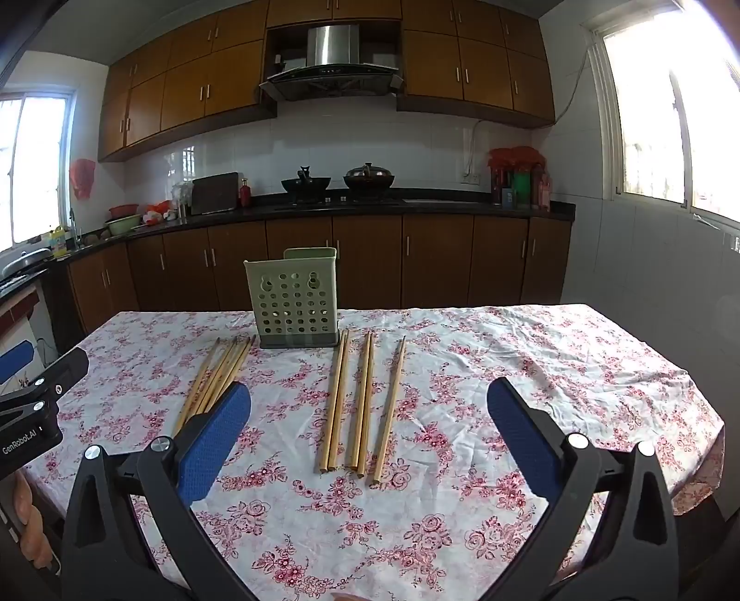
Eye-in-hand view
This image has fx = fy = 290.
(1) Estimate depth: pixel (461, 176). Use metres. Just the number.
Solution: 1.94
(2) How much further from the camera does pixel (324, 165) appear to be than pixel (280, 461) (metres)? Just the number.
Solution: 1.65
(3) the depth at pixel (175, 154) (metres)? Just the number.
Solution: 1.76
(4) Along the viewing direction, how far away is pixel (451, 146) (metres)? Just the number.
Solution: 1.86
